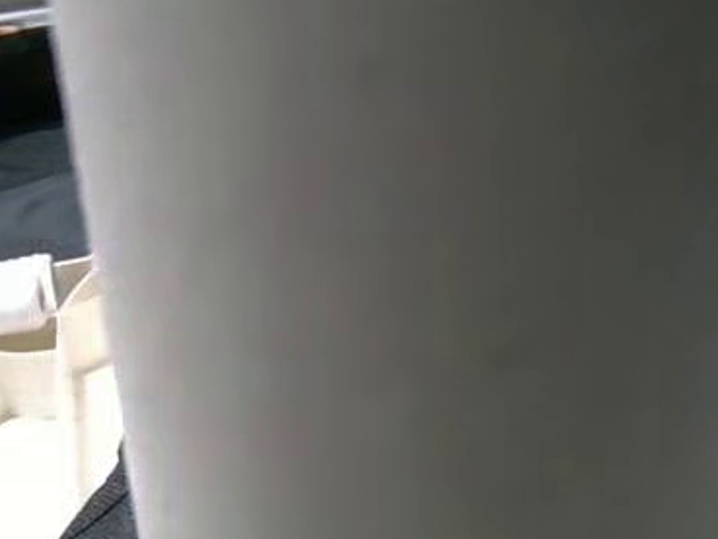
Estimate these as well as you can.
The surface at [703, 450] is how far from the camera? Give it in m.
approx. 0.05m

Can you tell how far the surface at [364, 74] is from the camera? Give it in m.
approx. 0.04m

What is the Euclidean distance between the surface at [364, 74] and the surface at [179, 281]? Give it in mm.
approx. 18mm

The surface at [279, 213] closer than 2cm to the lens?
nope

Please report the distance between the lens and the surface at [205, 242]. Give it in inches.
approx. 2in

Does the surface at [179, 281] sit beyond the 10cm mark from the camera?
nope

